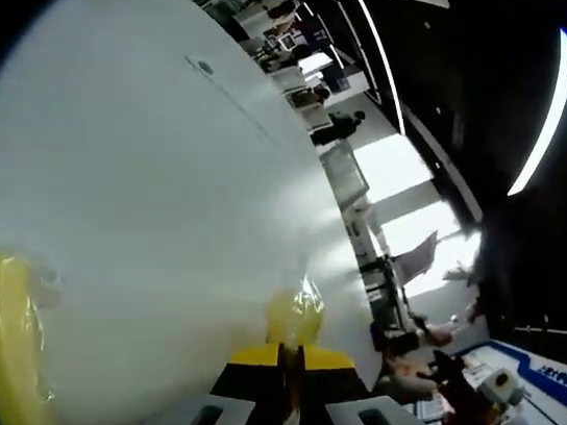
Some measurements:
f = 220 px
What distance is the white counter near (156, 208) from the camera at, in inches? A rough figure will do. 5 inches
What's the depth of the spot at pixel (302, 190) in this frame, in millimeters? 480 millimeters
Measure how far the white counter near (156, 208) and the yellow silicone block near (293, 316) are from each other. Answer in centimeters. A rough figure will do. 11 centimeters
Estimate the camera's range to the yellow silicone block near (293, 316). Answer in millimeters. 119 millimeters
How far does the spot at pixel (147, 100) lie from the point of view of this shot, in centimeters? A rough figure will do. 16 centimeters
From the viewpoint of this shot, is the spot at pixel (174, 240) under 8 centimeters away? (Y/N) N
